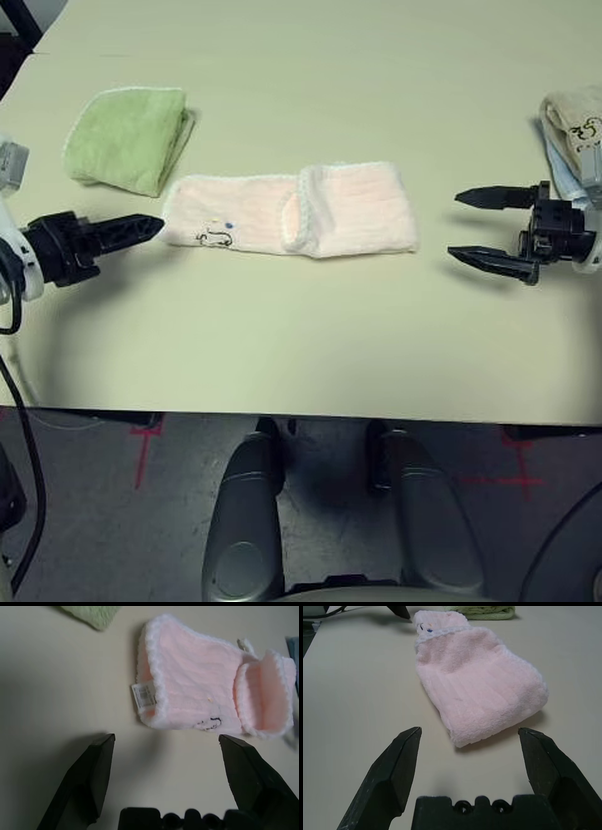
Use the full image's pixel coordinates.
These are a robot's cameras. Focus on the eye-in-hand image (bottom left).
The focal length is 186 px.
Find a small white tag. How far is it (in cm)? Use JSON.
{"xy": [144, 695], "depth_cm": 15.2}
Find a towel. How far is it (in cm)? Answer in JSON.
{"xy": [196, 695], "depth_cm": 18.0}
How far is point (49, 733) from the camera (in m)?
0.122
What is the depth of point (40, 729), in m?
0.119
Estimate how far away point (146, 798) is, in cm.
16.2
